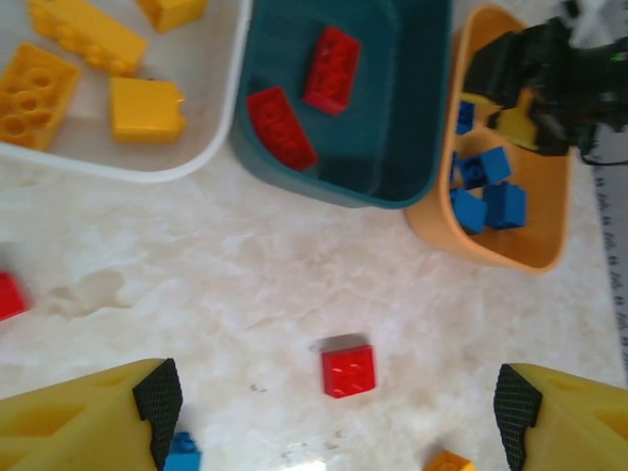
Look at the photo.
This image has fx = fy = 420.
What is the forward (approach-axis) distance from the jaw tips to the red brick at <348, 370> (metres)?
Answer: Still 0.174 metres.
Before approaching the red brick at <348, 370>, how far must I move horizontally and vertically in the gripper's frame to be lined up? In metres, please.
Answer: Go 0.009 metres to the right and 0.168 metres down.
